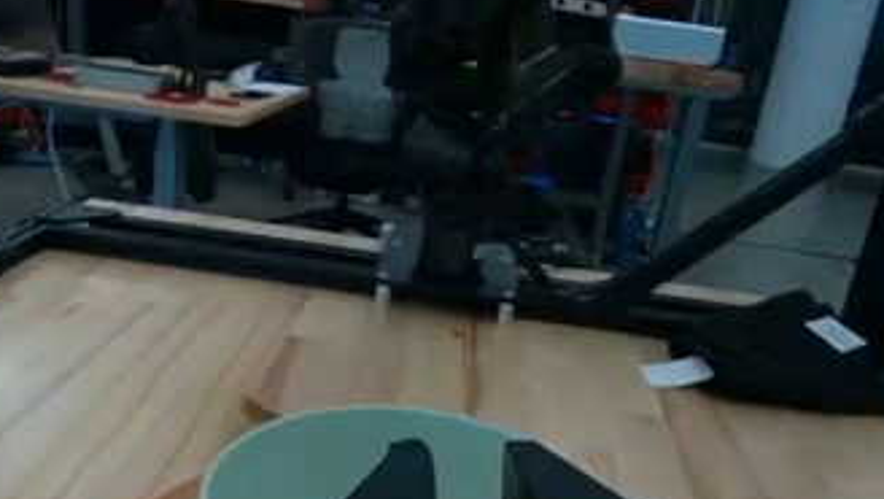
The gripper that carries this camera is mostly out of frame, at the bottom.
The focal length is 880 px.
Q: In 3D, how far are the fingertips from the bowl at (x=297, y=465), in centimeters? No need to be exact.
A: 26
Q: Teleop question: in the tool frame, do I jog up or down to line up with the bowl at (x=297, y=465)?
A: down
